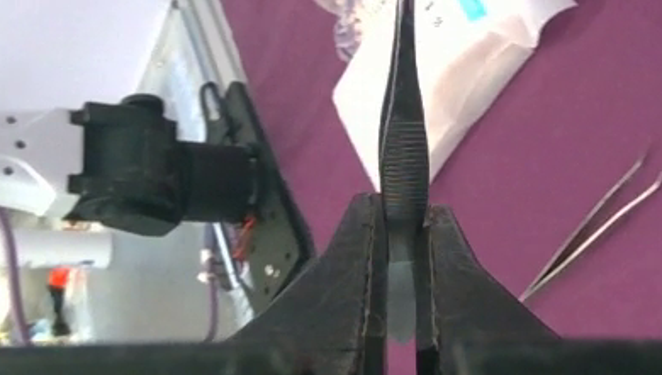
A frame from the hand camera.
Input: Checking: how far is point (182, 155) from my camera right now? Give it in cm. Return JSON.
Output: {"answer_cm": 56.5}
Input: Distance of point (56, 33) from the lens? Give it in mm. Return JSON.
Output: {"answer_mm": 827}
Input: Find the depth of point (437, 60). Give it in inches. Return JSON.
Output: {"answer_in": 14.6}
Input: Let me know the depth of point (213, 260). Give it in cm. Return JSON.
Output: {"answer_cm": 65.8}
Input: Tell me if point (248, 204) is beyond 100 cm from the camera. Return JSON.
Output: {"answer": false}
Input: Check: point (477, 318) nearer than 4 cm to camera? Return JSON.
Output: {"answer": false}
